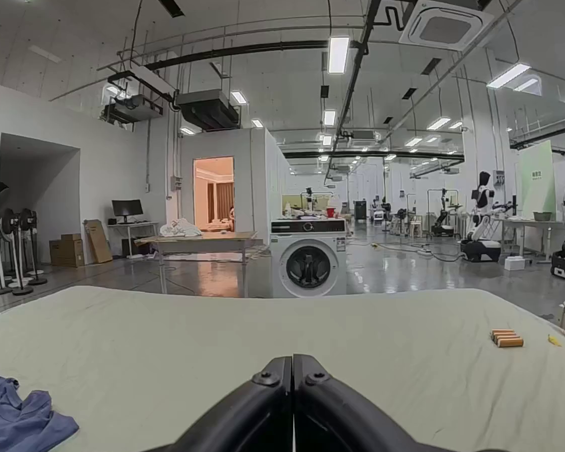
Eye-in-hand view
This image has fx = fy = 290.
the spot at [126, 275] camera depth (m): 4.1
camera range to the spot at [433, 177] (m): 7.9
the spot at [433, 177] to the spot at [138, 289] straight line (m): 8.3
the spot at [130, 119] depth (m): 6.1
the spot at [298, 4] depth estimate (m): 4.9
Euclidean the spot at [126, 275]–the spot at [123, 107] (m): 4.0
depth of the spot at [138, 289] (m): 3.3
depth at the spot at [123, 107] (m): 5.5
